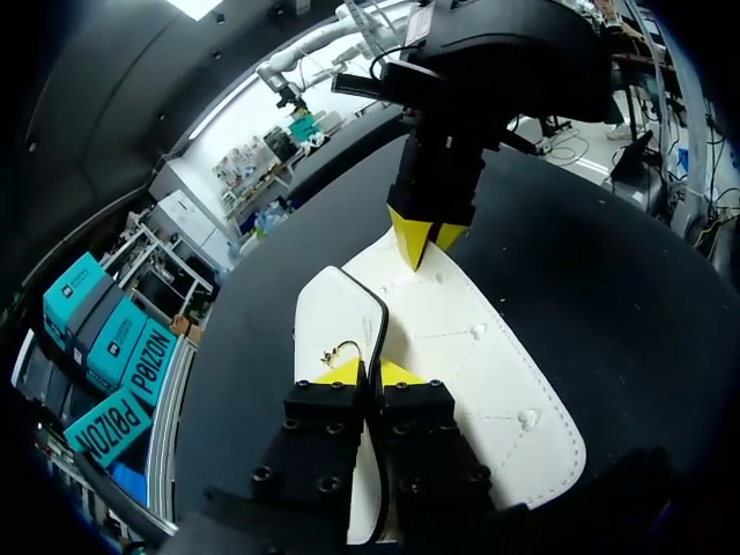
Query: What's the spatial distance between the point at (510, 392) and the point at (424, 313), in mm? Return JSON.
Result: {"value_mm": 66}
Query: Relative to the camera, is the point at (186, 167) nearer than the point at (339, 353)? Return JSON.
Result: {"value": false}
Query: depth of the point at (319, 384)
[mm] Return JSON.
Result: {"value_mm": 89}
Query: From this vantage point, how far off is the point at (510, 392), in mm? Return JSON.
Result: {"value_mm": 93}
